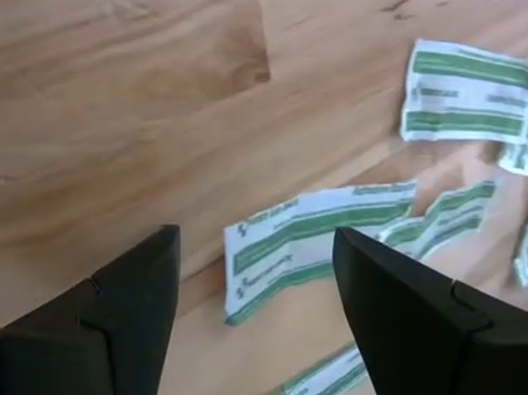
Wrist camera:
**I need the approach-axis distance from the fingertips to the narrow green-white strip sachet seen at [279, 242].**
0.4 in

